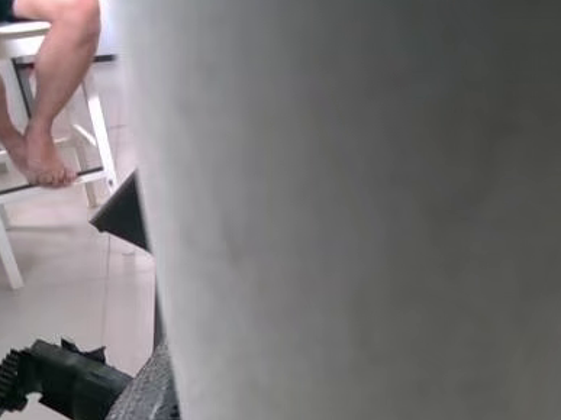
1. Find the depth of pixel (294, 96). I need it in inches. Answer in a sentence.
The depth at pixel (294, 96) is 1.8 in.
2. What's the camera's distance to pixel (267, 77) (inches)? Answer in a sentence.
The camera is separated from pixel (267, 77) by 1.8 in.
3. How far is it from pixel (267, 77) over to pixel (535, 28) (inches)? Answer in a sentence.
In the real scene, pixel (267, 77) and pixel (535, 28) are separated by 0.8 in, point to point.
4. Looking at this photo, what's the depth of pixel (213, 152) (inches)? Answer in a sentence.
The range from the camera to pixel (213, 152) is 2.0 in.
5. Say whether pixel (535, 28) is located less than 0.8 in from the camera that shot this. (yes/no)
no
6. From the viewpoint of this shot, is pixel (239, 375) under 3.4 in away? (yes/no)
yes
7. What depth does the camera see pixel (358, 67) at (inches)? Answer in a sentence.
Pixel (358, 67) appears at a camera distance of 1.7 in.
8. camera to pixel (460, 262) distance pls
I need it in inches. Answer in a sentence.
Pixel (460, 262) appears at a camera distance of 1.8 in.
